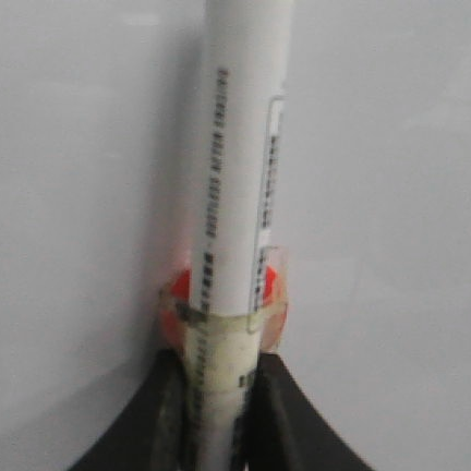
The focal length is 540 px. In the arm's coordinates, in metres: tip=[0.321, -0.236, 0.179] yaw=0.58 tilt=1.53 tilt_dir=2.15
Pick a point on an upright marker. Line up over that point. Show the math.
Upright marker: pixel (236, 197)
Going straight down, the gripper lands at: (217, 392)
Gap right in the image: about -0.002 m
Gap up in the image: about -0.010 m (as if seen from straight overhead; perspective puts the point's pixel above the landing spot)
Image right, in the arm's axes = (cos(yaw), sin(yaw)) = (cos(0.58), sin(0.58)) = (0.836, 0.548)
Image up, in the arm's axes = (-sin(yaw), cos(yaw)) = (-0.548, 0.836)
Move = gap right * image right + gap up * image up = -0.002 * (0.836, 0.548) + (-0.010) * (-0.548, 0.836) = (0.004, -0.009) m
New position = tip + move = (0.321, -0.236) + (0.004, -0.009) = (0.325, -0.245) m
Distance to move = sqrt(0.004^2 + (-0.009)^2) = 0.010 m
Lined up before the move (within 0.02 m)? 0.010 < 0.02, so yes
